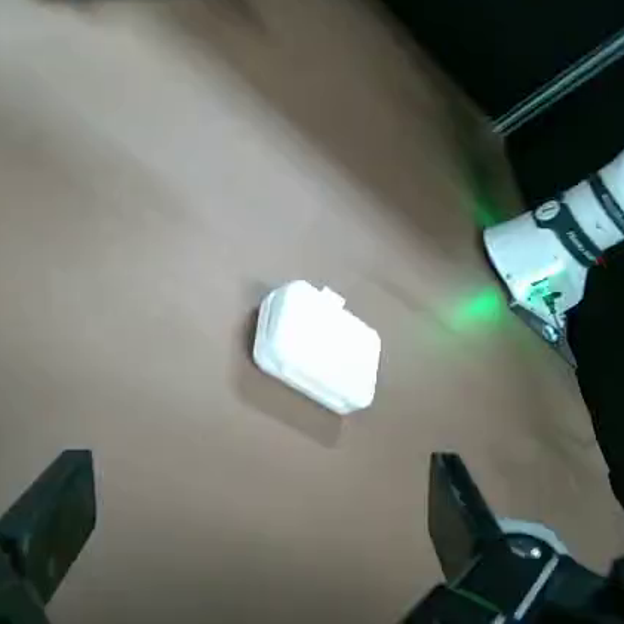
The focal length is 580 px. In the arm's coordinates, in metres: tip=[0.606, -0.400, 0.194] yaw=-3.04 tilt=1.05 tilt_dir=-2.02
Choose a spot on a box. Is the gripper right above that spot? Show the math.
Box: pixel (319, 346)
Going straight down, the gripper lands at: (6, 582)
Offset right in the picture ≈ 0.170 m
Offset up in the picture ≈ 0.191 m
Picture right, in the arm's axes = (cos(yaw), sin(yaw)) = (cos(-3.04), sin(-3.04)) = (-0.995, -0.101)
Picture up, in the arm's axes = (-sin(yaw), cos(yaw)) = (0.101, -0.995)
Move = offset right × picture right + offset up × picture up = 0.170 × (-0.995, -0.101) + 0.191 × (0.101, -0.995) = (-0.150, -0.207) m
Target = tip + move = (0.606, -0.400) + (-0.150, -0.207) = (0.456, -0.607) m
Distance to move = √((-0.150)² + (-0.207)²) = 0.256 m
Lined up (within 0.02 m)? 0.256 ≥ 0.02, so no
